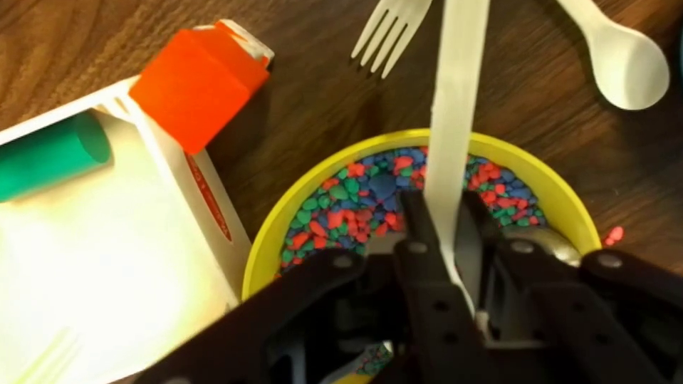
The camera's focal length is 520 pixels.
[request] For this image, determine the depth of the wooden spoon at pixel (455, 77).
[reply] Roughly 14.1 centimeters.
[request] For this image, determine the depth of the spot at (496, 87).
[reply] Roughly 28.7 centimeters.
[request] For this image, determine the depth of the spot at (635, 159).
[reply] Roughly 30.3 centimeters.
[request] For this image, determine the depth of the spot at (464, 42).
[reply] Roughly 13.7 centimeters.
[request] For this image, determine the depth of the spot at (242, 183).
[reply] Roughly 29.9 centimeters.
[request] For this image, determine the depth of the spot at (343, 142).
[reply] Roughly 29.3 centimeters.
